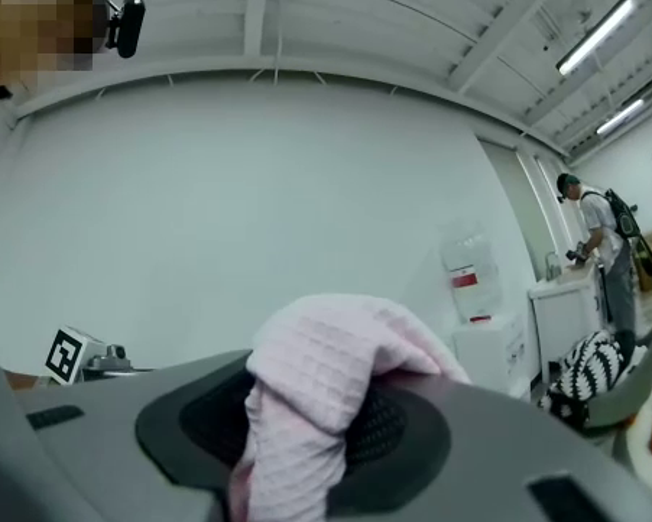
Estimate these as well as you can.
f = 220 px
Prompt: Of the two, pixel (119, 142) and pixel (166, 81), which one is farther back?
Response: Pixel (166, 81).

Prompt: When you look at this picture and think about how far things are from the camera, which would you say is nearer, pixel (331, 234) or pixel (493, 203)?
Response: Pixel (331, 234).

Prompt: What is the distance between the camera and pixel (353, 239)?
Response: 1.111 m.

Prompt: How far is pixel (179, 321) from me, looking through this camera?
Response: 0.774 m.

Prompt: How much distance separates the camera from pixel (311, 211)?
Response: 1.079 m.

